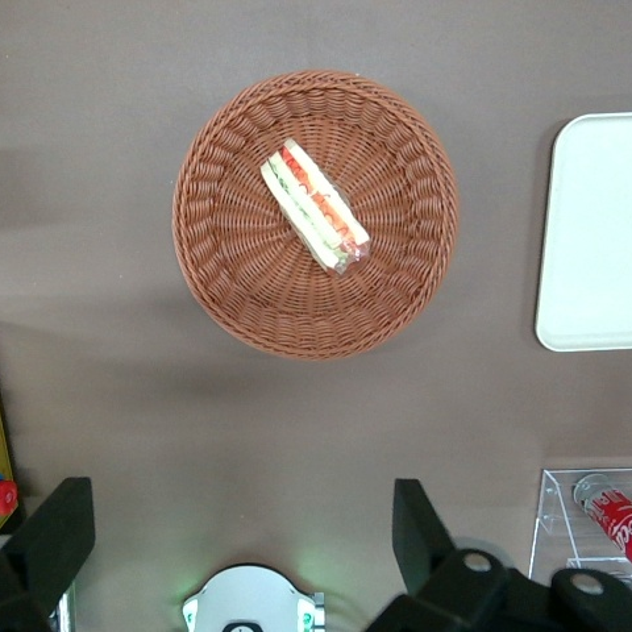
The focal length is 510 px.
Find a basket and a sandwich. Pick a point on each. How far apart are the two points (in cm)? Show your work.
Basket: pixel (229, 263), depth ≈ 57.9 cm
Sandwich: pixel (314, 207), depth ≈ 48.1 cm
Difference in the image plane ≈ 9.9 cm
Depth difference = 57.9 - 48.1 = 9.8 cm
Straight-line distance = √(difference in the image plane² + depth difference²) = √(9.9² + 9.8²) = 13.9 cm
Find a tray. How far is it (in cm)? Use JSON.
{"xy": [626, 237], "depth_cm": 57.6}
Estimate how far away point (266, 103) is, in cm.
49.7
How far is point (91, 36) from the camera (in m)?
0.53
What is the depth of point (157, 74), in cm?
53.5
